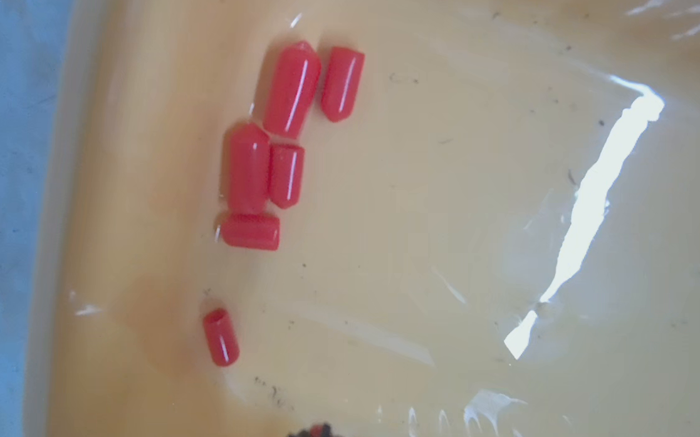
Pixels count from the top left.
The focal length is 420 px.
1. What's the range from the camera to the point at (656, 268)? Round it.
Somewhere near 14 cm.
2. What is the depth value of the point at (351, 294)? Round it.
14 cm or so.
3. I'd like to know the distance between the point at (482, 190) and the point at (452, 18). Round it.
Around 5 cm.
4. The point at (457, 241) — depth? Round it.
Looks like 13 cm.
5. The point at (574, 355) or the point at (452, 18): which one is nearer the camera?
The point at (452, 18) is closest.
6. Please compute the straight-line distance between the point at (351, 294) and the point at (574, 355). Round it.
Roughly 7 cm.
